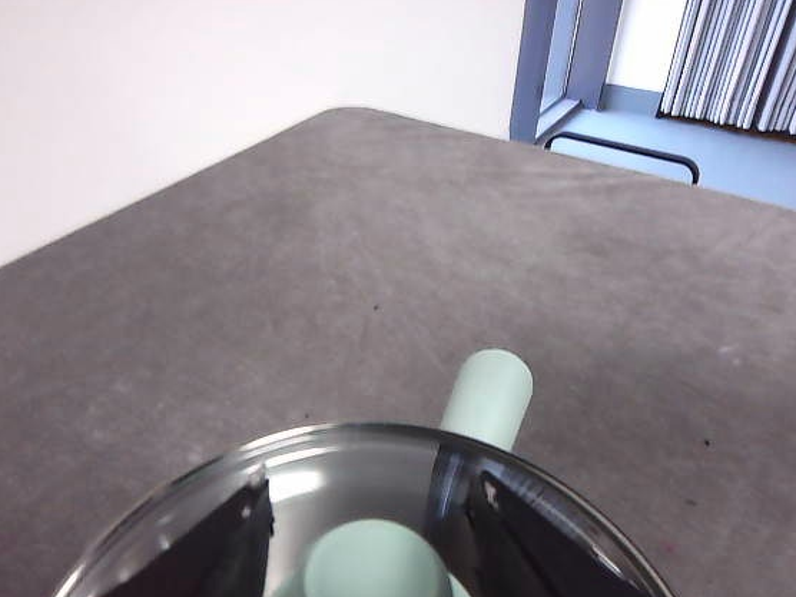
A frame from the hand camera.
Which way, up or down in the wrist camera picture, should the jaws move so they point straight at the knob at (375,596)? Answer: down
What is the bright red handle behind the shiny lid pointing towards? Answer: The handle is pale green, not red, and it points away from the camera across the table.
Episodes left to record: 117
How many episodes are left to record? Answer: There are 117 episodes left to record.
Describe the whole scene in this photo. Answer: A shiny metal lid with a pale green knob sits at the bottom of the view, with a pale green handle sticking out from behind it, on a mottled grey-brown tabletop. A white surface borders the table on the left. At the upper right there is a blue-toned floor, a dark curved bar at the table's edge and a row of hanging vertical folds or strips.
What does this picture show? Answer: It shows a shiny lidded pot or pan with a pale green knob and handle on a grey-brown table, seen from close up.
